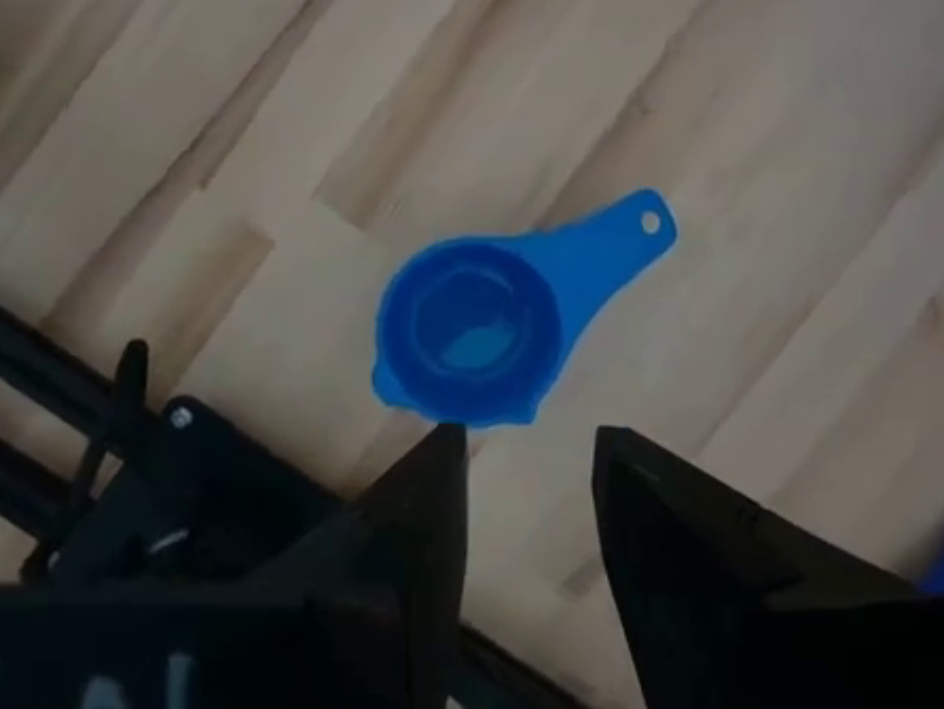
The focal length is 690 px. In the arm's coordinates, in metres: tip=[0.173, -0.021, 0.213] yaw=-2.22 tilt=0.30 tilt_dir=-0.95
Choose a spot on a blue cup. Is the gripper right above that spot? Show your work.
Blue cup: at (483, 331)
Spot straight below the gripper: (457, 347)
Offset right in the picture ≈ 0.013 m
Offset up in the picture ≈ 0.008 m
Picture right, in the arm's axes = (cos(yaw), sin(yaw)) = (cos(-2.22), sin(-2.22)) = (-0.605, -0.797)
Picture up, in the arm's axes = (-sin(yaw), cos(yaw)) = (0.797, -0.605)
Move = offset right × picture right + offset up × picture up = 0.013 × (-0.605, -0.797) + 0.008 × (0.797, -0.605) = (-0.001, -0.015) m
New position = tip + move = (0.173, -0.021) + (-0.001, -0.015) = (0.172, -0.036) m
Distance to move = √((-0.001)² + (-0.015)²) = 0.015 m
Lined up (within 0.02 m)? 0.015 < 0.02, so yes
